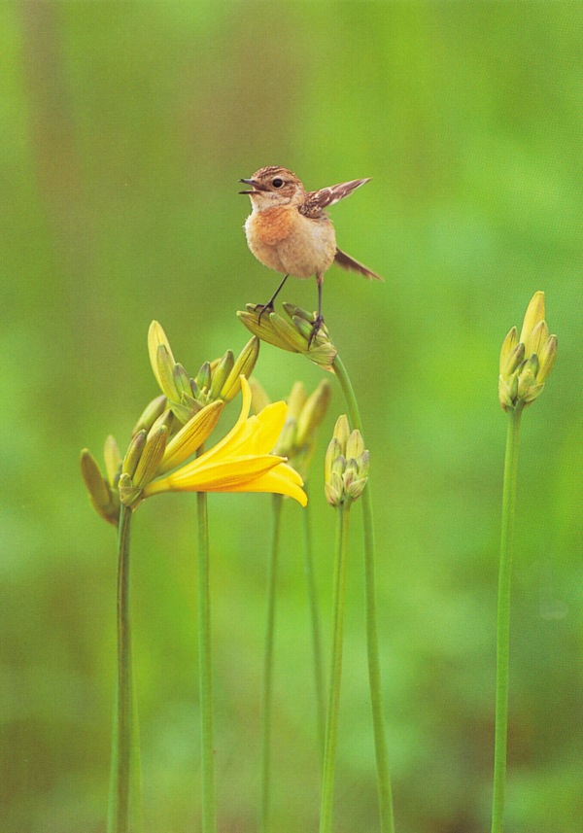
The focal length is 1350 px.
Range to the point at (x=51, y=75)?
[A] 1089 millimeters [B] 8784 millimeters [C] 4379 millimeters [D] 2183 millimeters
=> [A] 1089 millimeters
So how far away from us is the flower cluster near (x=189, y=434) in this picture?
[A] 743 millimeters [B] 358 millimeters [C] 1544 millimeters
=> [A] 743 millimeters
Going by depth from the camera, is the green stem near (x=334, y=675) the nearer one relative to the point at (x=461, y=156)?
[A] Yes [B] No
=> [A] Yes
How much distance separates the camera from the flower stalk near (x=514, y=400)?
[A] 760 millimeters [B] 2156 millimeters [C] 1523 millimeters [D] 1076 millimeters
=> [A] 760 millimeters
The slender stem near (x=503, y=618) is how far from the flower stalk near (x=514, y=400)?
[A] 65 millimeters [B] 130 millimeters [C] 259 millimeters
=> [B] 130 millimeters
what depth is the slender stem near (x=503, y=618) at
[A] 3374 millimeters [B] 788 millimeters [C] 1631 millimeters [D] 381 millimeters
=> [B] 788 millimeters
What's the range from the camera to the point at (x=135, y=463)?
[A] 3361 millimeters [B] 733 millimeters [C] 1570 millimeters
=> [B] 733 millimeters
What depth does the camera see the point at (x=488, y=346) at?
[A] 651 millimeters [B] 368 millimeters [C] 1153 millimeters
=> [C] 1153 millimeters
